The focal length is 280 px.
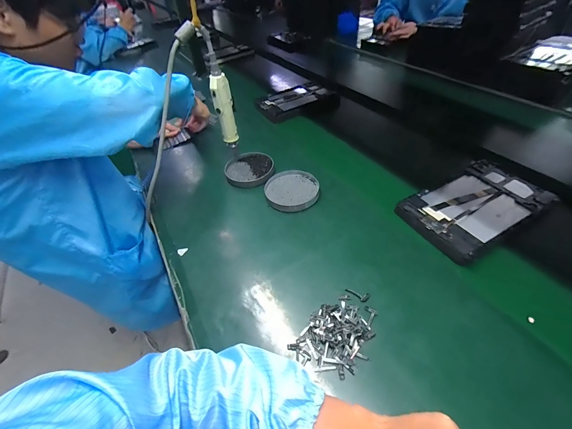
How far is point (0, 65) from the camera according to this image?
0.420 metres

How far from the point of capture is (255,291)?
0.422 m

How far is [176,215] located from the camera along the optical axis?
0.592 m

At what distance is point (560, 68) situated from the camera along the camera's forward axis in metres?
0.732

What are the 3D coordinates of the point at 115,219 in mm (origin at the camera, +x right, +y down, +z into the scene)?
(-392, 11, 637)

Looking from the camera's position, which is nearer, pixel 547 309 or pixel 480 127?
pixel 547 309

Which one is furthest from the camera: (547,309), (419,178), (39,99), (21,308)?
(21,308)

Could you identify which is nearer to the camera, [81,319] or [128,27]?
[81,319]

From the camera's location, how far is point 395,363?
0.345m

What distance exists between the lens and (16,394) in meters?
0.219

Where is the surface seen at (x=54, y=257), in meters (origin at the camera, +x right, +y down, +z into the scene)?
(-0.503, 0.093, 0.600)

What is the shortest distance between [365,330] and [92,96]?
0.572 m

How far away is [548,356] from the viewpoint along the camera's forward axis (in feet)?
1.123

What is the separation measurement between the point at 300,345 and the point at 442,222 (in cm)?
31.7

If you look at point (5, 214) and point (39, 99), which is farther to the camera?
point (5, 214)

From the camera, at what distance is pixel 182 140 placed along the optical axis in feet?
2.662

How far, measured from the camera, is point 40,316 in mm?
1290

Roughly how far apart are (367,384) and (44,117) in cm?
62.2

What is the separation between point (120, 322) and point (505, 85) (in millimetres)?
1316

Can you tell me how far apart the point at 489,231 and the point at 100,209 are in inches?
29.88

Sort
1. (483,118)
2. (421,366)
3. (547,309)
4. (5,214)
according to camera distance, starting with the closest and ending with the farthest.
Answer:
(421,366), (547,309), (5,214), (483,118)

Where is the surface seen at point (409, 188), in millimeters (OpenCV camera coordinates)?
(281, -59, 628)

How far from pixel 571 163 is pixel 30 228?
1.417 m
